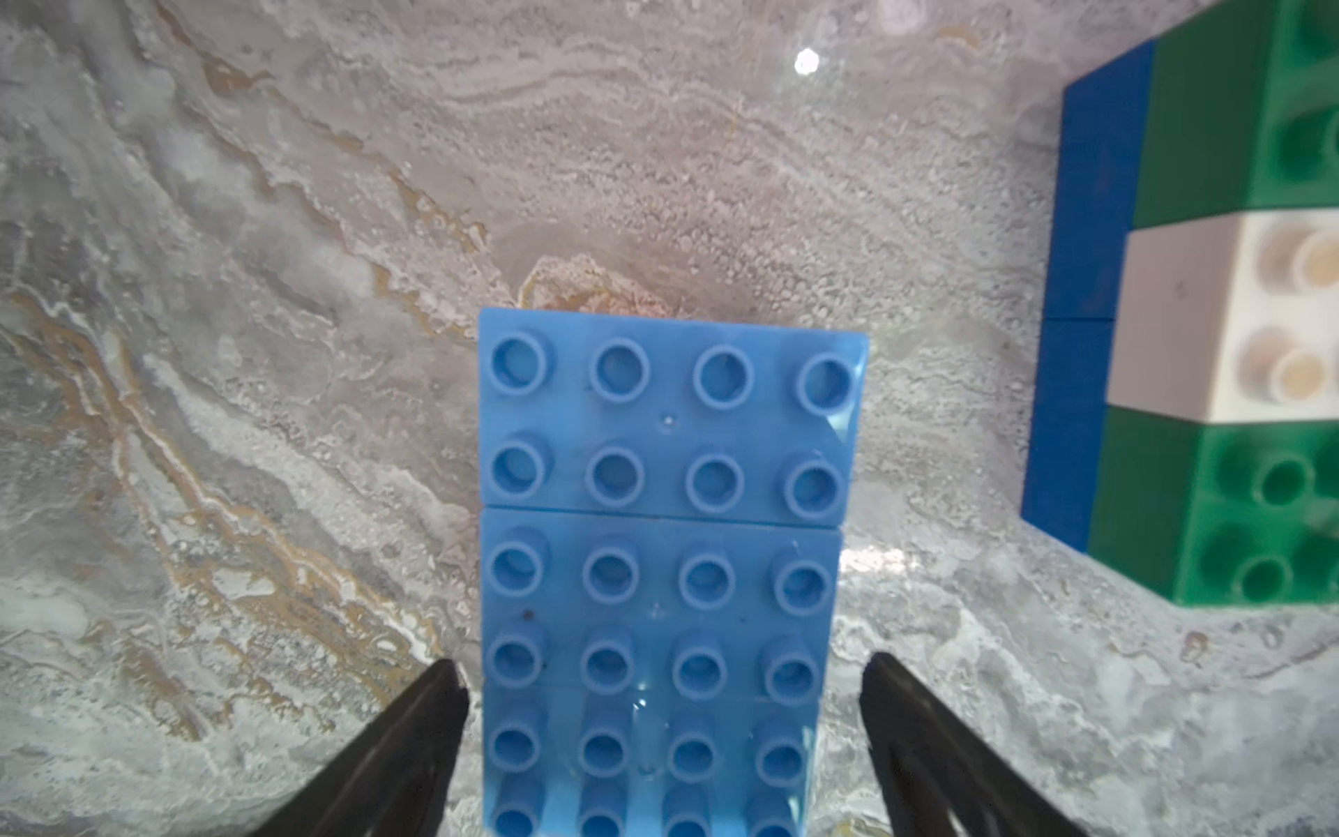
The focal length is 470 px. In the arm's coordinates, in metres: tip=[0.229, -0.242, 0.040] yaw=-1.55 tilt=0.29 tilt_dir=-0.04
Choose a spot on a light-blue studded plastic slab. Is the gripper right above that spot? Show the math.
Light-blue studded plastic slab: at (667, 508)
Where the gripper would land: (665, 677)
Offset right in the image ≈ 0.001 m
Offset up in the image ≈ 0.038 m
Image right, in the arm's axes = (cos(yaw), sin(yaw)) = (cos(-1.55), sin(-1.55)) = (0.021, -1.000)
Image up, in the arm's axes = (-sin(yaw), cos(yaw)) = (1.000, 0.021)
Move = offset right × image right + offset up × image up = 0.001 × (0.021, -1.000) + 0.038 × (1.000, 0.021) = (0.038, 0.000) m
New position = tip + move = (0.229, -0.242) + (0.038, 0.000) = (0.267, -0.242) m
Distance to move = √(0.038² + 0.000²) = 0.038 m
Lined up (within 0.02 m)? 0.038 ≥ 0.02, so no
